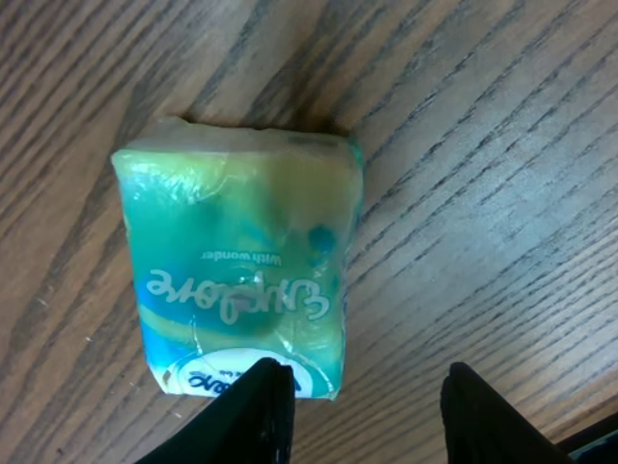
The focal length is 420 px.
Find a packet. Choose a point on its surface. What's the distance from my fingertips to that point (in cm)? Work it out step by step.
Where the fingertips would meet: pixel (360, 381), depth: about 9.5 cm
Packet: pixel (241, 272), depth: about 9.7 cm
Forward = object depth - fingertip depth = 9.7 - 9.5 = 0.2 cm
Right of the fingertips: about -2.7 cm
Down from the fingertips: about -2.5 cm
Straight-line distance = sqrt(forward^2 + right^2 + down^2) = sqrt(0.2^2 + (-2.7)^2 + (-2.5)^2) = 3.7 cm
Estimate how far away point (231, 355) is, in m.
0.106
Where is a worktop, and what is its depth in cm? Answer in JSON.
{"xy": [569, 193], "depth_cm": 12.1}
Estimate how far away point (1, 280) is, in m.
0.126
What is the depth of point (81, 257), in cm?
12.4
